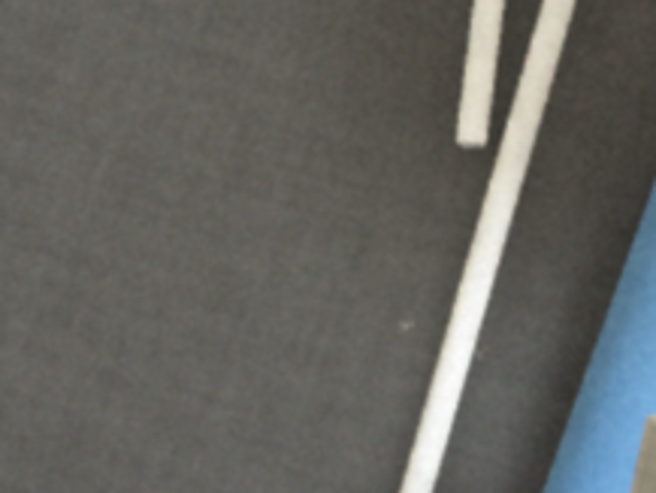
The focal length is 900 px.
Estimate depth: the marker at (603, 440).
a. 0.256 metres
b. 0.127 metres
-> b
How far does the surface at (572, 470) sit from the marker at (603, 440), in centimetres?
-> 0.6 centimetres.
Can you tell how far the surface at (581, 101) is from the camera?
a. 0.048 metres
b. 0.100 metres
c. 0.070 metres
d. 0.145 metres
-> d
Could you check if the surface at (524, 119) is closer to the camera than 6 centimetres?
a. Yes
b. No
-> b
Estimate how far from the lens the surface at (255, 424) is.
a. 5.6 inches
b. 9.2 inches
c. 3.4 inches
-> a
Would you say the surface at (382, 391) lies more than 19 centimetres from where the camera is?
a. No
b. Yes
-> a
